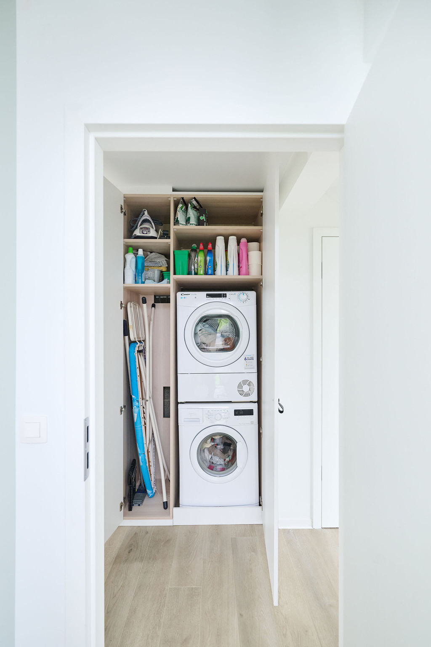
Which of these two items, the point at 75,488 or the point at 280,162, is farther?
the point at 280,162

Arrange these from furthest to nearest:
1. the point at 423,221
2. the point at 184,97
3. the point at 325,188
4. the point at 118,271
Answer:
the point at 118,271
the point at 325,188
the point at 184,97
the point at 423,221

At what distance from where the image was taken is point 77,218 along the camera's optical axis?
3.35ft

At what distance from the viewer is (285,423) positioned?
254 cm

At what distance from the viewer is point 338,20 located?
1.00 metres

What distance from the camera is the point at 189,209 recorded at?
2.54 meters

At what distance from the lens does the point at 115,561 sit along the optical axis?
213 centimetres

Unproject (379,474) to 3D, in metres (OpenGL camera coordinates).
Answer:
(0.38, -0.35, -0.80)

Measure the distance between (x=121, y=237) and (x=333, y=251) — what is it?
1514 millimetres

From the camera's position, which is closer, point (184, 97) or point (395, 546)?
point (395, 546)

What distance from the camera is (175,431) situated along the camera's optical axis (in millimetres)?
2645

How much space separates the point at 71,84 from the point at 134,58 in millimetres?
196

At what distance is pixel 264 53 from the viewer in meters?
1.00

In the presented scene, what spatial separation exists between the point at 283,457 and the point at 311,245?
1559 millimetres

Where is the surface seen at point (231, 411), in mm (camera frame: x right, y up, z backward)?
(115, -643, -2543)

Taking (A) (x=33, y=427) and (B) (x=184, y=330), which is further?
(B) (x=184, y=330)

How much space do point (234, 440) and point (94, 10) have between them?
7.98 ft

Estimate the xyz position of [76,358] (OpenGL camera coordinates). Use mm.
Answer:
(-408, -102, -1024)

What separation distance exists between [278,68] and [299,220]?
158cm

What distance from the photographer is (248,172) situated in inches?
91.8

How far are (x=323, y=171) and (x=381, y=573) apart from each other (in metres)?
1.66

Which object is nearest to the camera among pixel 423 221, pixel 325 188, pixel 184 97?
pixel 423 221

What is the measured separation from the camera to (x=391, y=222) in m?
0.76
